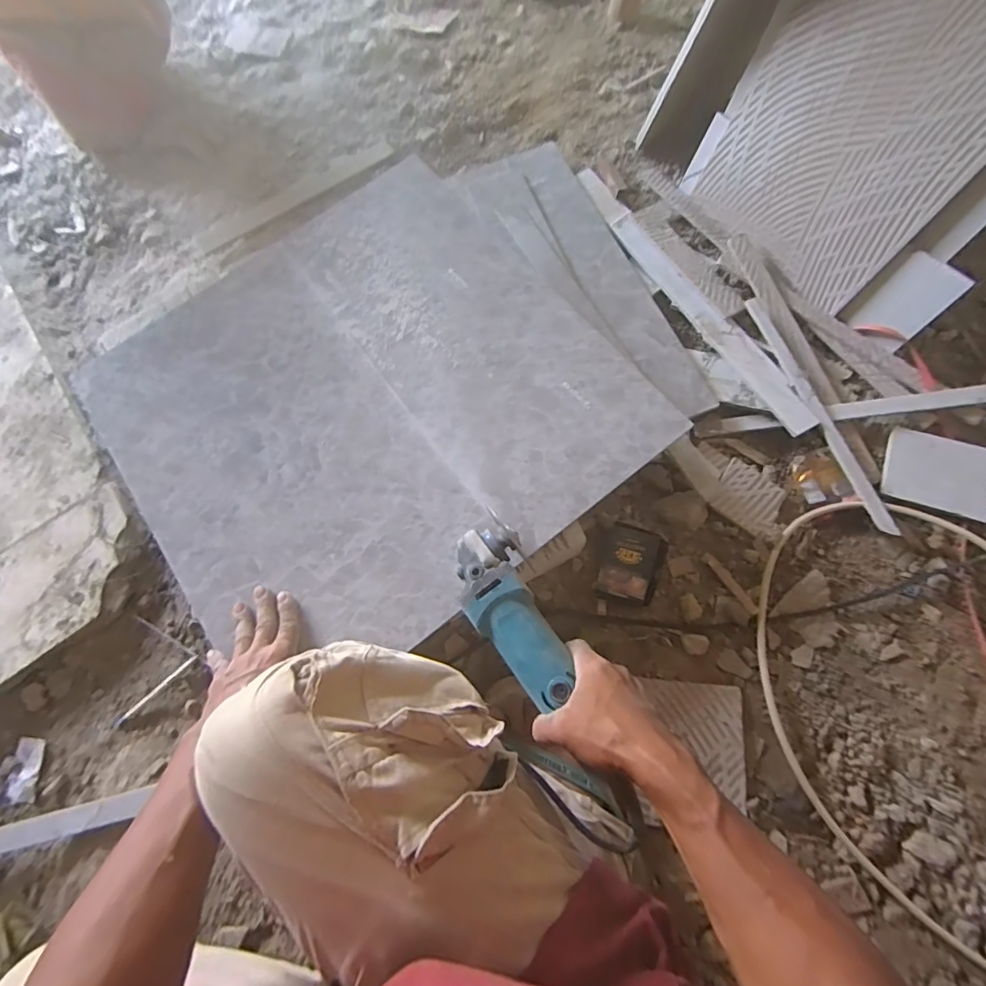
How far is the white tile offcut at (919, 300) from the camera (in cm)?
67.7
